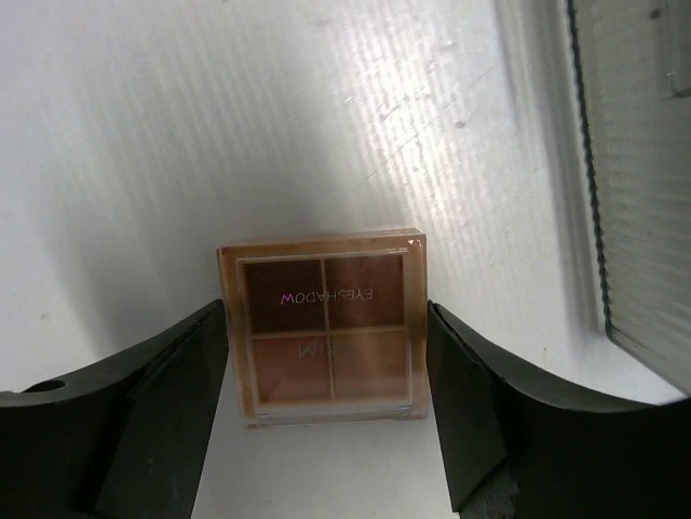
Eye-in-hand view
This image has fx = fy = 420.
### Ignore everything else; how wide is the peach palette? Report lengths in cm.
6.7 centimeters

